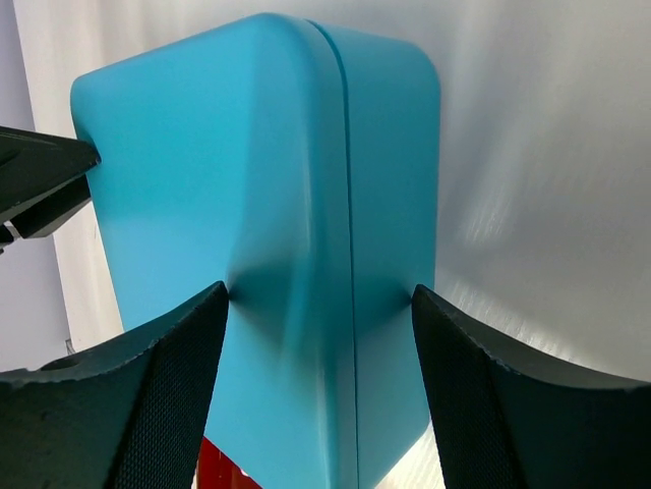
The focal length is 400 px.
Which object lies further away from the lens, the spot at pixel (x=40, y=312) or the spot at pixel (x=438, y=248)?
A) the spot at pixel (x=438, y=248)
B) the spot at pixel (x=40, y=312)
B)

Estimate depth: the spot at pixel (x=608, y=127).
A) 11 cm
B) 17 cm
A)

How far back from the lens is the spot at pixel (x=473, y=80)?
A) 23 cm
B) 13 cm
B)

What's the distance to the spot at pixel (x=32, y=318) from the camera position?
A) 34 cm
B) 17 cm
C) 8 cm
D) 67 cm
D)

